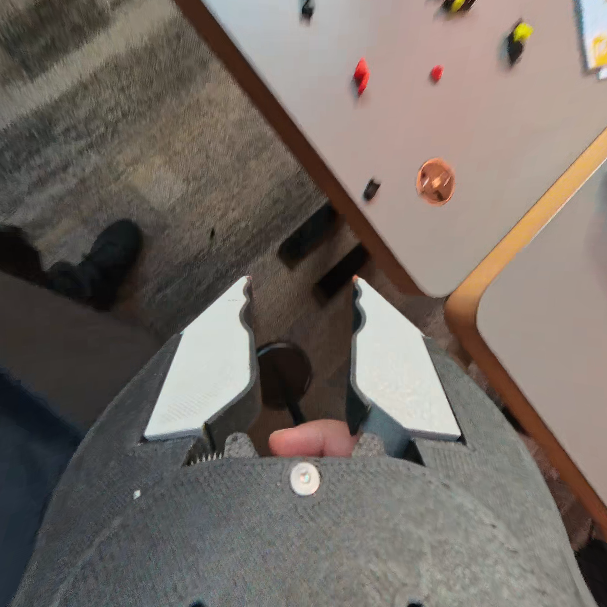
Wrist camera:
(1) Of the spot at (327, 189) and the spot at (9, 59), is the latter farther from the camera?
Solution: yes
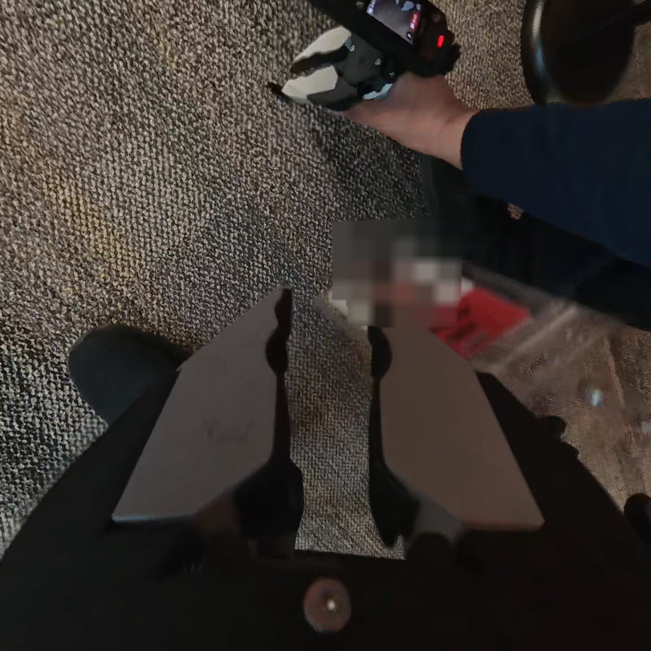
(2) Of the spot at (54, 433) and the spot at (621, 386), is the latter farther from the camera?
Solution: yes
